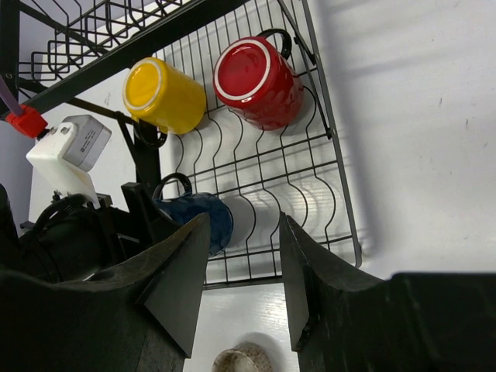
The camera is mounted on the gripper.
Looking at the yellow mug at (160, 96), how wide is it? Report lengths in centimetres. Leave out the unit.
8.0
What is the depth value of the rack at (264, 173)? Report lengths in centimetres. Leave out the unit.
42.4
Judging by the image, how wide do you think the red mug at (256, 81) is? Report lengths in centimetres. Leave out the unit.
9.5
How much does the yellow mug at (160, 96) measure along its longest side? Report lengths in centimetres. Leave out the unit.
11.4
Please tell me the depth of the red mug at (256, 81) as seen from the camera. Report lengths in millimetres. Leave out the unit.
323
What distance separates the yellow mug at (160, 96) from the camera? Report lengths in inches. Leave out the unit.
15.4
